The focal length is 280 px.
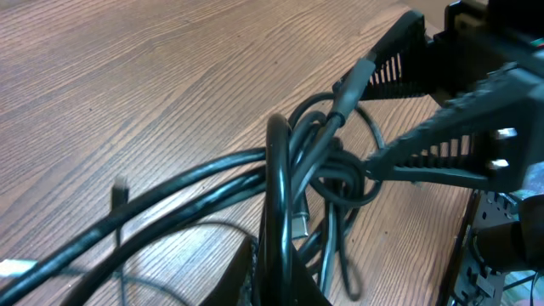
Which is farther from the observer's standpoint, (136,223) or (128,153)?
(128,153)

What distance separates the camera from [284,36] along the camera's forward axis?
0.55 m

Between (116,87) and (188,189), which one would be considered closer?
(188,189)

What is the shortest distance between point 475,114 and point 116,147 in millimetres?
373

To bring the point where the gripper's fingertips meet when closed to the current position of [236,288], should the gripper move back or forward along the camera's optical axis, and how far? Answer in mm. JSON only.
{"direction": "back", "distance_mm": 35}

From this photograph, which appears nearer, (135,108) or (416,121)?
(135,108)

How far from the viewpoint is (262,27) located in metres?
0.54

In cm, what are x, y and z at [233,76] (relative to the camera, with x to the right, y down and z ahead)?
(-6.6, -12.8, 46.3)

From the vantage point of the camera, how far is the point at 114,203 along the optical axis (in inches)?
12.73

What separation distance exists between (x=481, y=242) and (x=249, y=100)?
40.4 cm

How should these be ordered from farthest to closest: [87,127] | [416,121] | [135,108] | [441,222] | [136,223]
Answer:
[416,121] > [441,222] > [135,108] > [87,127] > [136,223]

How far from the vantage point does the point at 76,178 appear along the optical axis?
32.3cm

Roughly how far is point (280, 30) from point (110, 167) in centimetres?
40.3

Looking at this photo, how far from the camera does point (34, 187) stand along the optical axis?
30.7 cm

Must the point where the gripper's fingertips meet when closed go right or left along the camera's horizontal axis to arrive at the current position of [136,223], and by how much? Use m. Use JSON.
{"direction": "left", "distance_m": 0.159}

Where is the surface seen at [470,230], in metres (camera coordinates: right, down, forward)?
(0.307, 0.120, 0.425)

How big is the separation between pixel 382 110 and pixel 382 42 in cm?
35.7

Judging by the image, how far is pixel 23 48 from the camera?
0.38m

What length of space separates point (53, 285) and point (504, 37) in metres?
0.41

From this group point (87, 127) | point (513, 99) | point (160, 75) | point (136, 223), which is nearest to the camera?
point (513, 99)

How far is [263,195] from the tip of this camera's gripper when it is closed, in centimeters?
28.7

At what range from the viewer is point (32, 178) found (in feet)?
1.02

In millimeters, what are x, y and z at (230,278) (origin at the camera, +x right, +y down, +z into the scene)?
(-10, 29, 64)

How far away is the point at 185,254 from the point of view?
32.0cm

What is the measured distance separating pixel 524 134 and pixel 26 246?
41.2 cm

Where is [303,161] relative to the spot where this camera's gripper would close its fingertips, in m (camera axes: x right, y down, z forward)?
(0.012, -0.030, 0.011)

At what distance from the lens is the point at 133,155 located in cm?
35.5
